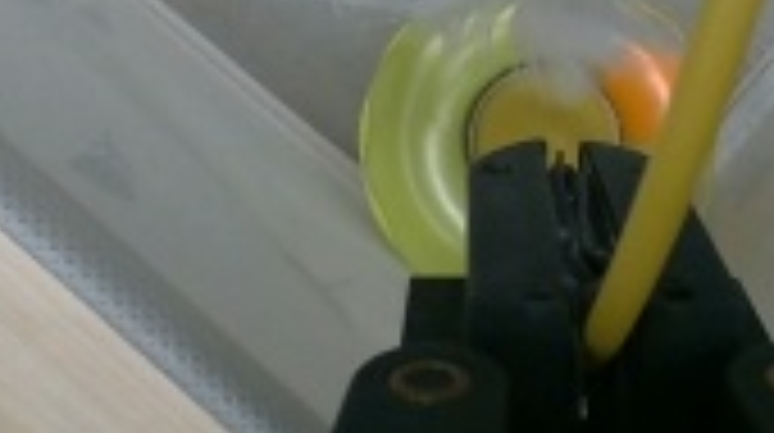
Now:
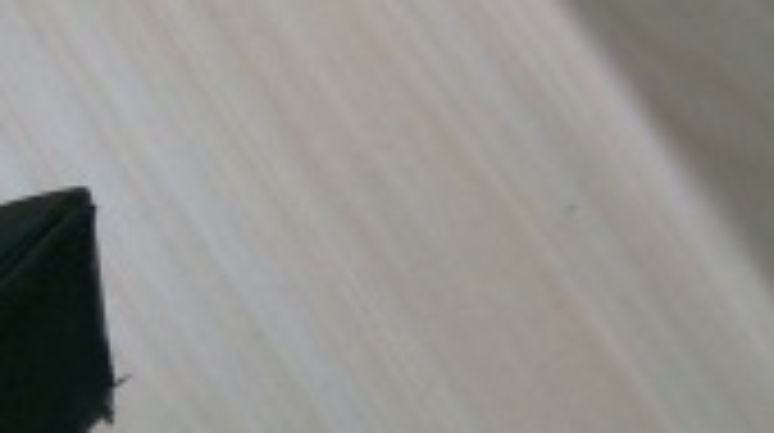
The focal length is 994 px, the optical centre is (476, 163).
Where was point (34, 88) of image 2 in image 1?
out of view
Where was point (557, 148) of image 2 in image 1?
out of view
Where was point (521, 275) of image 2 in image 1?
out of view
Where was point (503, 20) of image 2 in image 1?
out of view
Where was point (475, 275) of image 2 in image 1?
out of view
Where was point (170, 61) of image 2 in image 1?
out of view
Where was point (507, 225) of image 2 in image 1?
out of view
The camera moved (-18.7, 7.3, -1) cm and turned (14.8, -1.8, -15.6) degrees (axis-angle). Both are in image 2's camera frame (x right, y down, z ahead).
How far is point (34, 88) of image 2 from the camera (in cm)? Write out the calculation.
Match in image 1: out of view, so can't triangulate
Depth by eye ≈ 31.0 cm
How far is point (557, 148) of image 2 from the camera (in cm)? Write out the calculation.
Match in image 1: out of view, so can't triangulate
Depth by eye ≈ 30.1 cm
